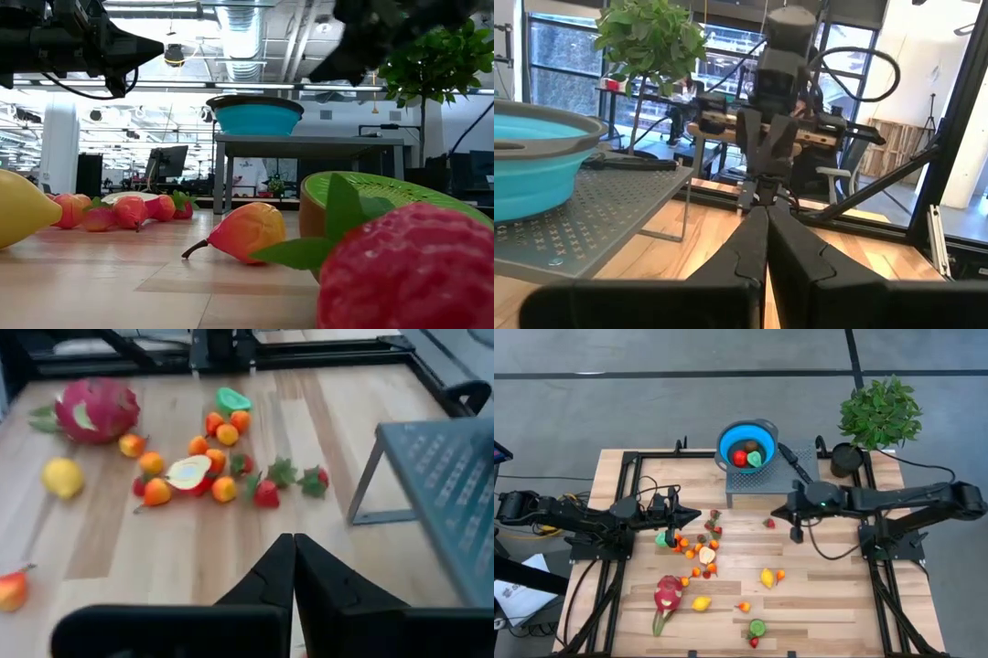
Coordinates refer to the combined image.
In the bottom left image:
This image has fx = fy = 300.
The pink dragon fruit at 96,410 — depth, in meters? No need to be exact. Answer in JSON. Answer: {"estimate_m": 0.38}
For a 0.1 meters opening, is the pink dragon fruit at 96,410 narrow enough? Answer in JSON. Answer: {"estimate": true}
